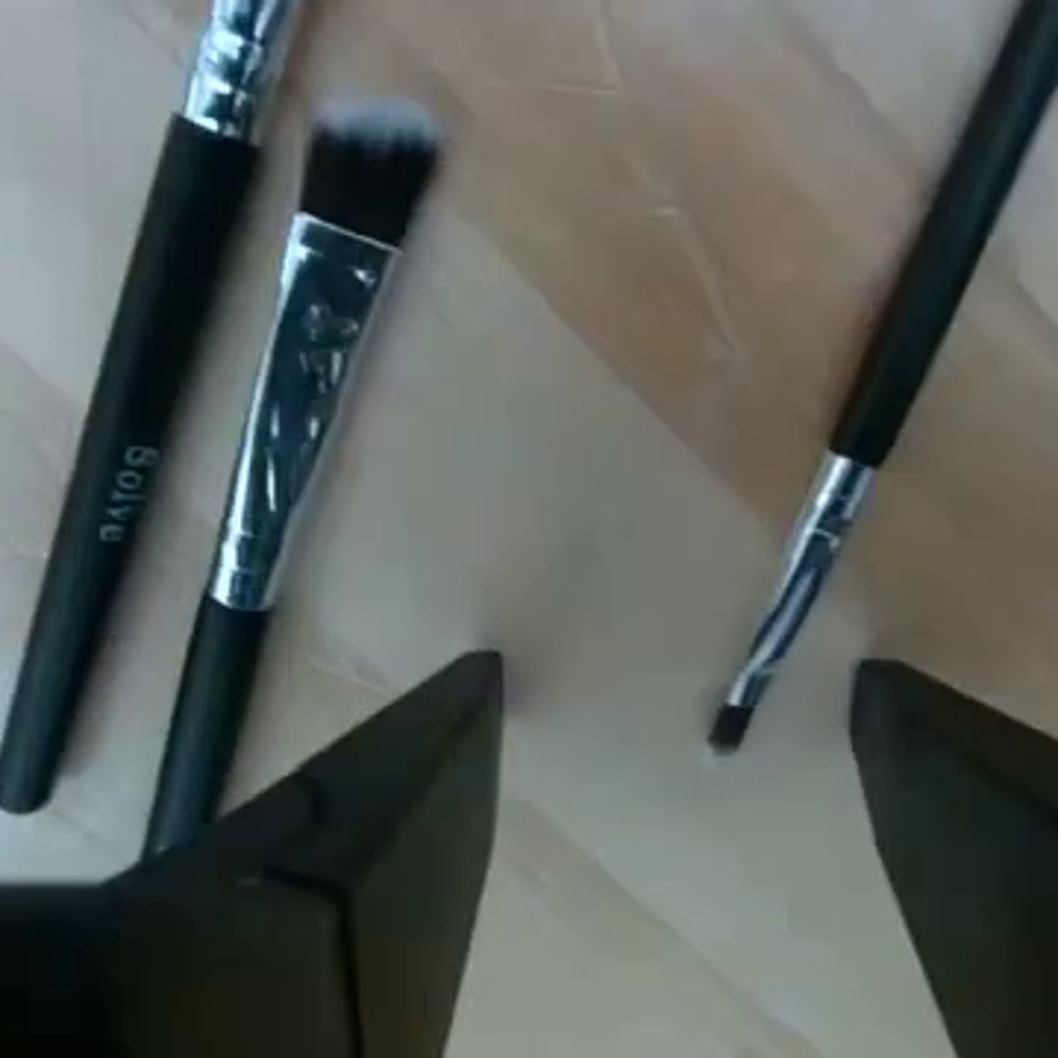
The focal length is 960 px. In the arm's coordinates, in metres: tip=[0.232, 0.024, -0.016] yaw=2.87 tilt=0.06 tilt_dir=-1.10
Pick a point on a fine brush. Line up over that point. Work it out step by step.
Fine brush: pixel (204, 166)
Spot straight below the gripper: (687, 671)
Error right in the picture ≈ -0.049 m
Error up in the picture ≈ 0.057 m
Picture right, in the arm's axes = (cos(yaw), sin(yaw)) = (cos(2.87), sin(2.87)) = (-0.963, 0.268)
Picture up, in the arm's axes = (-sin(yaw), cos(yaw)) = (-0.268, -0.963)
Move = error right × picture right + error up × picture up = -0.049 × (-0.963, 0.268) + 0.057 × (-0.268, -0.963) = (0.032, -0.068) m
New position = tip + move = (0.232, 0.024) + (0.032, -0.068) = (0.264, -0.044) m
Distance to move = √(0.032² + (-0.068)²) = 0.075 m
Lined up before the move (within 0.02 m)? 0.075 ≥ 0.02, so no
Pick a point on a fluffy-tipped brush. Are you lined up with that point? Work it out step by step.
Fluffy-tipped brush: pixel (374, 151)
Spot straight below the gripper: (687, 671)
Error right in the picture ≈ -0.033 m
Error up in the picture ≈ 0.059 m
Picture right, in the arm's axes = (cos(yaw), sin(yaw)) = (cos(2.87), sin(2.87)) = (-0.963, 0.268)
Picture up, in the arm's axes = (-sin(yaw), cos(yaw)) = (-0.268, -0.963)
Move = error right × picture right + error up × picture up = -0.033 × (-0.963, 0.268) + 0.059 × (-0.268, -0.963) = (0.016, -0.066) m
New position = tip + move = (0.232, 0.024) + (0.016, -0.066) = (0.248, -0.042) m
Distance to move = √(0.016² + (-0.066)²) = 0.068 m
Lined up (within 0.02 m)? 0.068 ≥ 0.02, so no
